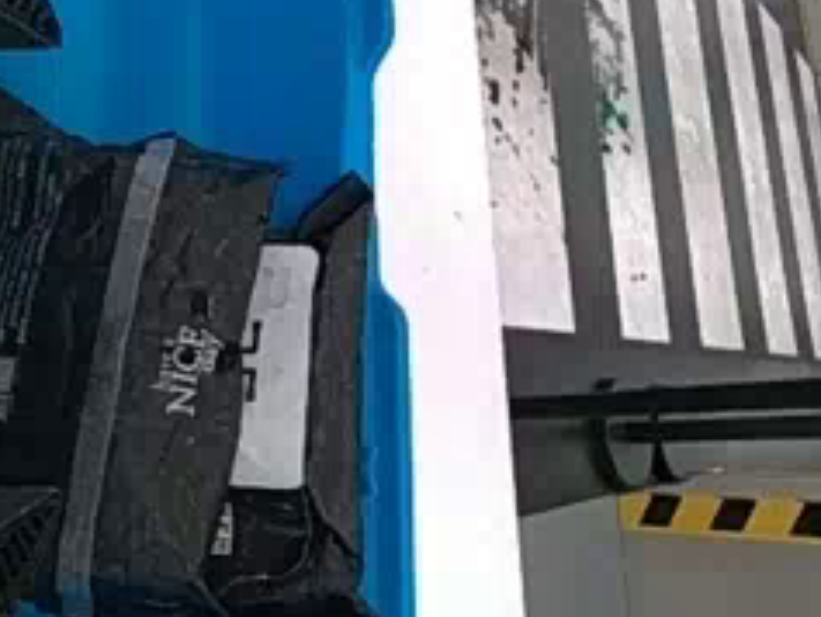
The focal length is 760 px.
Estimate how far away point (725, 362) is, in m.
3.083
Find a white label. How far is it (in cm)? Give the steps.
Location: (278, 369)
Edge pixels: (266, 485), (283, 243)
Span in pixels = sqrt((283 - 266)**2 + (485 - 243)**2) = 243 px
Real span ~ 6.3 cm
Distance = focal length * real span / span in pixels = 760 * 6.3 / 243 = 19.7 cm
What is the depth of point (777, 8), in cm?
509.7
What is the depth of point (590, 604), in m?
1.953
